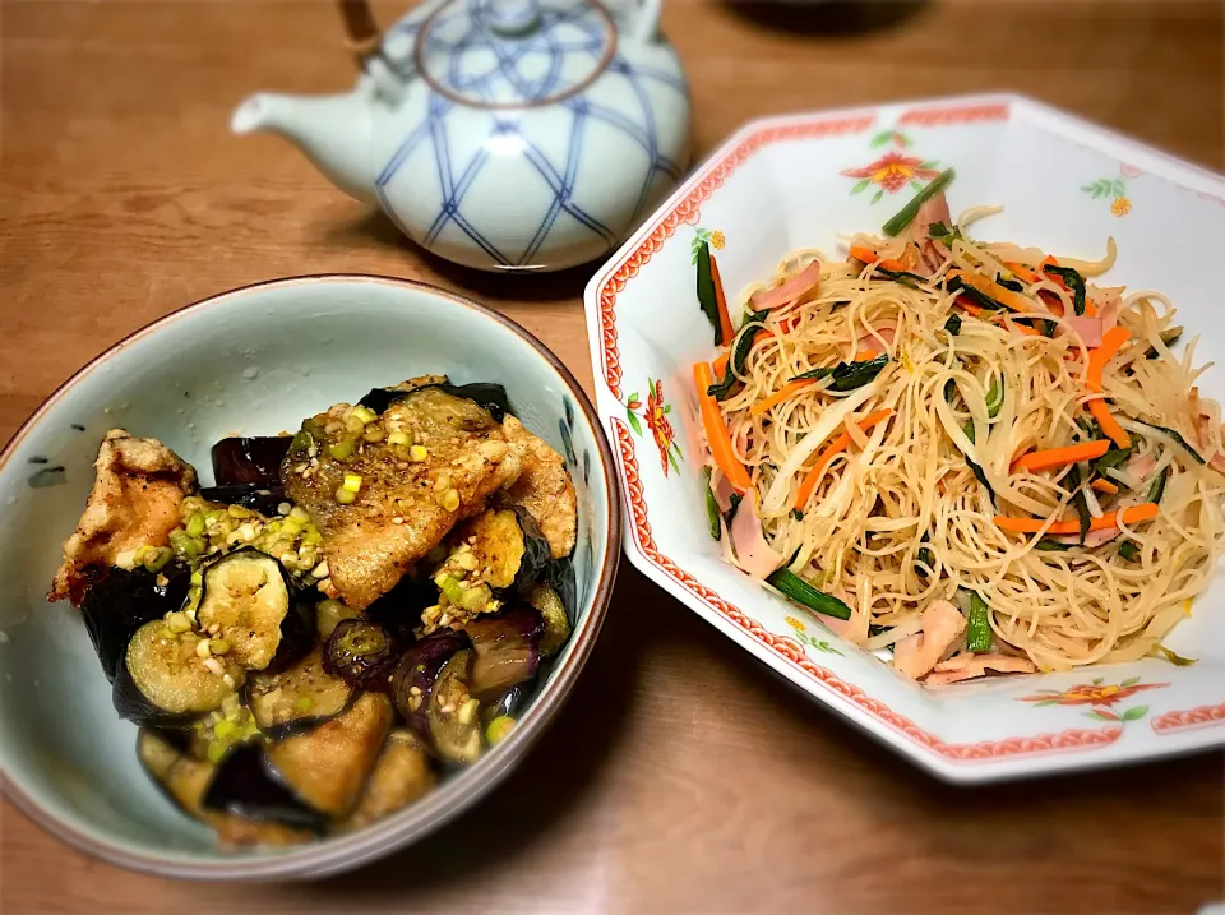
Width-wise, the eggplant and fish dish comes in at 144 mm.
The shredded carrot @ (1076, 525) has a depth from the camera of 342 mm.
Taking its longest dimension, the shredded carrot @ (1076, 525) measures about 50 mm.
